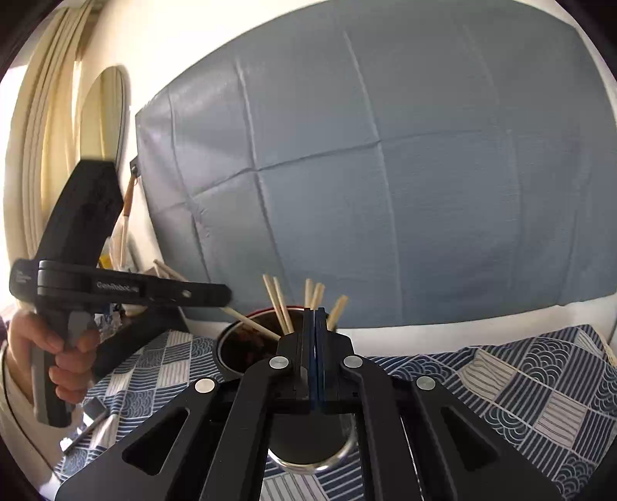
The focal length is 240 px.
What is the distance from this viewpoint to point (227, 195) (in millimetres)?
417

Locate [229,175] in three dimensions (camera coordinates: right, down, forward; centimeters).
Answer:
(-14.4, -14.7, 40.1)

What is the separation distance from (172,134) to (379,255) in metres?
0.501

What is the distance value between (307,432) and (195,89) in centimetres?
58.5

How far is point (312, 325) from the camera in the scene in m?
0.110

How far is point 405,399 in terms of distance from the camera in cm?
6.4

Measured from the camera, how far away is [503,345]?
247 millimetres

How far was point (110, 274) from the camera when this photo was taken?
0.302 feet

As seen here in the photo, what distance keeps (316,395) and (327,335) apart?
3.3 cm

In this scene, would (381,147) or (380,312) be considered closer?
(381,147)

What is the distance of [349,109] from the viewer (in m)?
0.295

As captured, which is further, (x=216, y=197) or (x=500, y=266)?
(x=216, y=197)

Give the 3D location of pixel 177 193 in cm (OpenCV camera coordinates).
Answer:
(-29.4, -14.2, 46.7)

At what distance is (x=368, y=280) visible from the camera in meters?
0.374

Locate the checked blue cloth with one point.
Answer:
(520, 385)

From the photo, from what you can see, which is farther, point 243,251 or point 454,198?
point 243,251

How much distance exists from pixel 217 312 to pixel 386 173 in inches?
19.12

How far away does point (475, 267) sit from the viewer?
0.989ft
